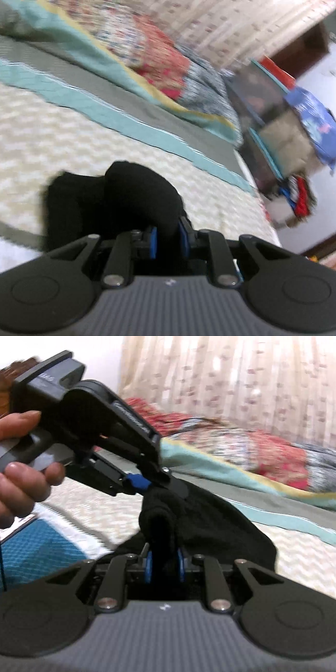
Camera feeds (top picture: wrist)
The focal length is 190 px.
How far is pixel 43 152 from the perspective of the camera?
0.843ft

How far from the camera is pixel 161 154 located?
0.50m

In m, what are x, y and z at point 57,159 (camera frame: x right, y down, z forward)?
(-0.175, -0.016, 0.271)

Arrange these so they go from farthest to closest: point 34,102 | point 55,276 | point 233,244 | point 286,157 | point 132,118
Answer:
1. point 286,157
2. point 132,118
3. point 34,102
4. point 233,244
5. point 55,276

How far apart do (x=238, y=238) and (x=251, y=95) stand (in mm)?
1130

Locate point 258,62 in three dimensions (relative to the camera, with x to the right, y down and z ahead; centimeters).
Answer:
(70.5, -84.7, 125.1)

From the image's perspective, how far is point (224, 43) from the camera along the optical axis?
1226 mm

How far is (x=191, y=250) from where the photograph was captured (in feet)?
0.30

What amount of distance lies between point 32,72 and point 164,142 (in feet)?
1.31

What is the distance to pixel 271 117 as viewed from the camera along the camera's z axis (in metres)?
1.10

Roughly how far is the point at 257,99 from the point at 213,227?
3.670 feet

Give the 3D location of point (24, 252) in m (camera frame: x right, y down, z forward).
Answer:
(-0.166, 0.093, 0.160)

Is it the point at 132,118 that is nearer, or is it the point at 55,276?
the point at 55,276

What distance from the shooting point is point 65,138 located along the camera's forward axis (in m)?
0.31

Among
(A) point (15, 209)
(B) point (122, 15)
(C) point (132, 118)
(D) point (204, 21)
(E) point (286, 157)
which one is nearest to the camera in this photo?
(A) point (15, 209)

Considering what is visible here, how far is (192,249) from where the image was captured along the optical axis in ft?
0.30

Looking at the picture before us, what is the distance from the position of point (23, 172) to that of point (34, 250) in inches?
4.26

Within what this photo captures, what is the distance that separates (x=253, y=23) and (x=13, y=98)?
158.5 centimetres

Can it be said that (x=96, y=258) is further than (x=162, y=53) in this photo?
No

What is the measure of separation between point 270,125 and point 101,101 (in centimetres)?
97.2

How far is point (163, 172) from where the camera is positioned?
459 millimetres

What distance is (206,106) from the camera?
2.812 feet

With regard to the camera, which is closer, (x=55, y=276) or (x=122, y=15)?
(x=55, y=276)
